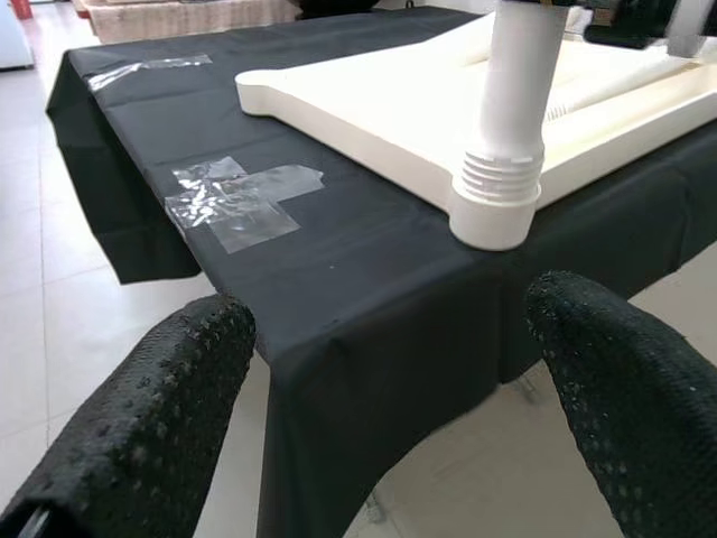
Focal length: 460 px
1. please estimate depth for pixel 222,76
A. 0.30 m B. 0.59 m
B
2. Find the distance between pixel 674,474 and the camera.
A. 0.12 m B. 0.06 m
B
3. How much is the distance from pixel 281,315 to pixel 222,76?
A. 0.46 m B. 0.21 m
A
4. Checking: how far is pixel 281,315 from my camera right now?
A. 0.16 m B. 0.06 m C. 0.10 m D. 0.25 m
D
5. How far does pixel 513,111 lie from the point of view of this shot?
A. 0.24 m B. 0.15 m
A
